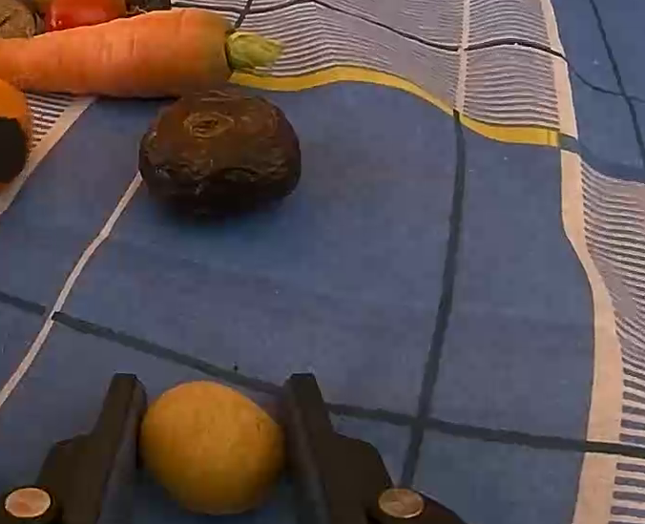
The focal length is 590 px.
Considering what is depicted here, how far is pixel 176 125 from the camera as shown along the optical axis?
0.15 meters

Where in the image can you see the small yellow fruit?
(213, 450)

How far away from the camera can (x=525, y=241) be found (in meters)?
0.16

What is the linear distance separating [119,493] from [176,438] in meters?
0.02

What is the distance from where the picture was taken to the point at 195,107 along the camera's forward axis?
0.16m

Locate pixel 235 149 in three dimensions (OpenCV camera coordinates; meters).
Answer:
(-0.022, -0.029, 0.149)

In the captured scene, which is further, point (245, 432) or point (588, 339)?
point (588, 339)

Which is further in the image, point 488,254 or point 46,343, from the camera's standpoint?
point 488,254

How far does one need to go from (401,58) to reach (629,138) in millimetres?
92

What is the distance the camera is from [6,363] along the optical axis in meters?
0.13

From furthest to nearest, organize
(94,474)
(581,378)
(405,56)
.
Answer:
(405,56), (581,378), (94,474)

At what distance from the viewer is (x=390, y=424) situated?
0.411 feet

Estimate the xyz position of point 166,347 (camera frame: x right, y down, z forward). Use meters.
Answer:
(-0.036, 0.020, 0.133)

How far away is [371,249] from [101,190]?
0.261 ft

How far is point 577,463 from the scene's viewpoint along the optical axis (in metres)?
0.12

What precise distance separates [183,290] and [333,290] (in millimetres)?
37

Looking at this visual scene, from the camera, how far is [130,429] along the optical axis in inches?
3.84

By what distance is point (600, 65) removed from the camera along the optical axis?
0.22m
